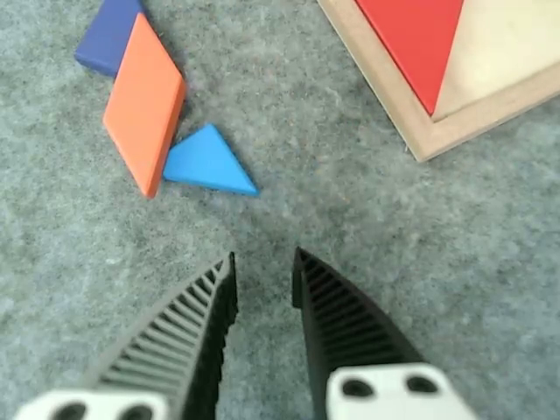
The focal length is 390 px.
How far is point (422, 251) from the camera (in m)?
0.15
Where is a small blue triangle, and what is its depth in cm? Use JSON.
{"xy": [206, 164], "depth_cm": 14.9}
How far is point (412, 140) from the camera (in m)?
0.15
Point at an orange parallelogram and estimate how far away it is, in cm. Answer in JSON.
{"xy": [143, 99], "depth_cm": 14.7}
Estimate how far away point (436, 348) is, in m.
0.14
